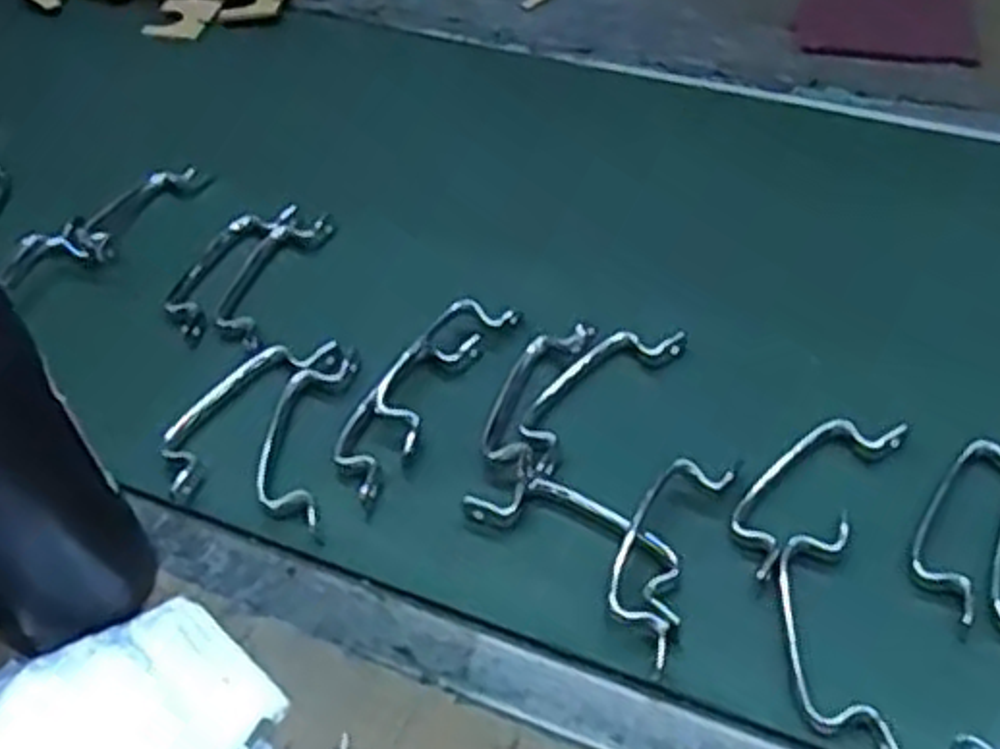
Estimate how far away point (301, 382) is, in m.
0.62
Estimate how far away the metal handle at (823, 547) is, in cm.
58.7
